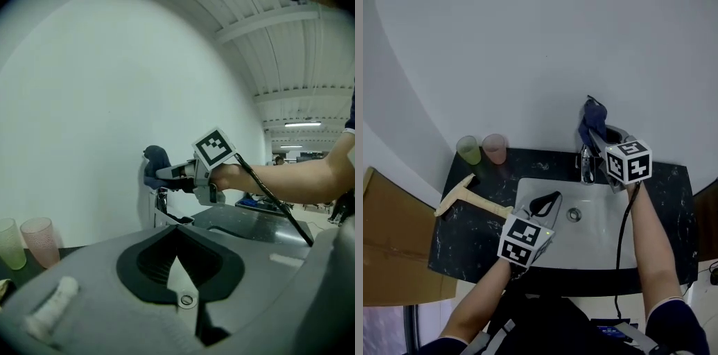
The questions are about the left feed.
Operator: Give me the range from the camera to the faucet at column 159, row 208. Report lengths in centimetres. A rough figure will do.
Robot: I'd estimate 28 centimetres.
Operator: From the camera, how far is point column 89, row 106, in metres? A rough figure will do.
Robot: That's 0.19 metres.
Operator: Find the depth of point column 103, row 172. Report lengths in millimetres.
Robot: That's 236 millimetres.
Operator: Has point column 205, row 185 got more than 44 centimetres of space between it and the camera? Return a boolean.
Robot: False
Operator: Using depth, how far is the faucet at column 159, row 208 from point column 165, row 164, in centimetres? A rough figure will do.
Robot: About 12 centimetres.
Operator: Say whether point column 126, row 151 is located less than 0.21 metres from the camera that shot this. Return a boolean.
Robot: False
